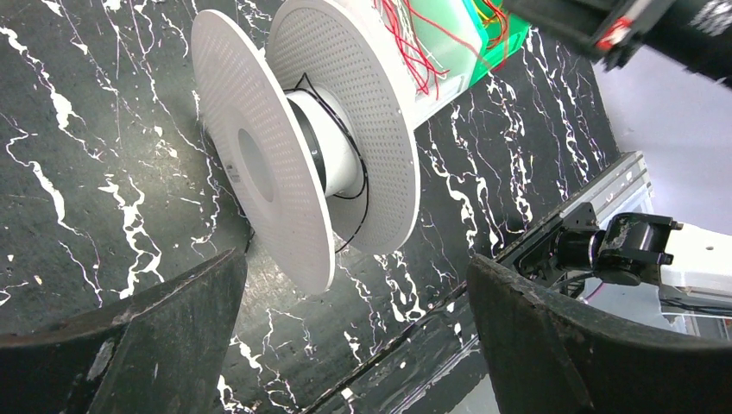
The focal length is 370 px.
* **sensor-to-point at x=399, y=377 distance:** 43.6cm
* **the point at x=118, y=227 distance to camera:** 30.7cm
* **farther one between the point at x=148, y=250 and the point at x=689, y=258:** The point at x=689, y=258
